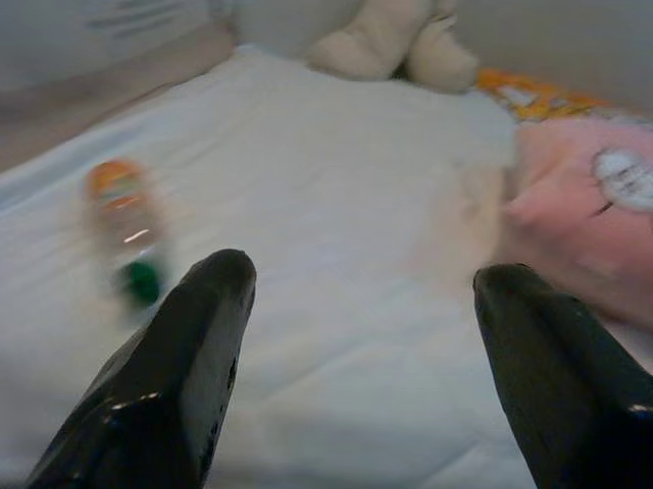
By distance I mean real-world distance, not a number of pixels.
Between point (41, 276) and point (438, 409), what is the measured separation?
0.337 m

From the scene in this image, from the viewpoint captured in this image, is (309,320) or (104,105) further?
(104,105)

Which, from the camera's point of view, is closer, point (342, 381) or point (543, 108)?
point (342, 381)

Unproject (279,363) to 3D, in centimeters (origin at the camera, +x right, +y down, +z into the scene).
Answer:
(-4.0, 9.2, 32.1)

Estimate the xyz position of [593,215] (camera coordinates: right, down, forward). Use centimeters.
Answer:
(22.4, -2.5, 35.1)

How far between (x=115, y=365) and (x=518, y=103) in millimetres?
1242

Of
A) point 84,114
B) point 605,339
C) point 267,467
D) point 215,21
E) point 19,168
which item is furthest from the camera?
point 215,21

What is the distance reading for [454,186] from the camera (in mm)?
603

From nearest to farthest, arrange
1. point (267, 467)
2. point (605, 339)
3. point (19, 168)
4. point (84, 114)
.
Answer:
point (605, 339) → point (267, 467) → point (19, 168) → point (84, 114)

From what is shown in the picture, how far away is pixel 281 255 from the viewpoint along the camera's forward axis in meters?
0.407

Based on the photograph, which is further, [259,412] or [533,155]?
[533,155]

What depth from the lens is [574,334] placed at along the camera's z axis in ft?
0.219

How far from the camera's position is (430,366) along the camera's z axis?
0.336 metres

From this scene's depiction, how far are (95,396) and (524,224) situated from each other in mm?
370

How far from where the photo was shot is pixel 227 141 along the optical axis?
610 millimetres

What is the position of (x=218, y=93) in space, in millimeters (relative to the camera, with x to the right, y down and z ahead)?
(-221, -300, 820)

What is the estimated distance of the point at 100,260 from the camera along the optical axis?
35.9 cm

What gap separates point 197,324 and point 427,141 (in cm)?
78.4

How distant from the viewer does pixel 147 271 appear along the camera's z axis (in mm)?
323

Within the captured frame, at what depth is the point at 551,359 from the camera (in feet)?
0.222

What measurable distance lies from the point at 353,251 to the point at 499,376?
344 millimetres

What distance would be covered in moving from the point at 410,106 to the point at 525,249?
2.143 feet

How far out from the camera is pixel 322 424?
0.307m
